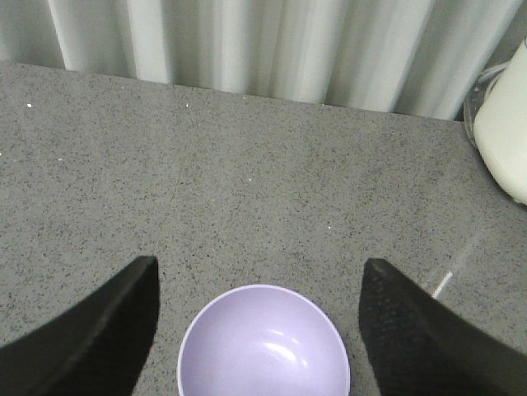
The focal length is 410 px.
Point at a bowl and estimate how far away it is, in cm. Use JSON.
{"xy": [260, 340], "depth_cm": 36.8}
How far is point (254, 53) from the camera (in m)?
0.64
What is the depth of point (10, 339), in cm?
37.2
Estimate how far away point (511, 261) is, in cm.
48.3
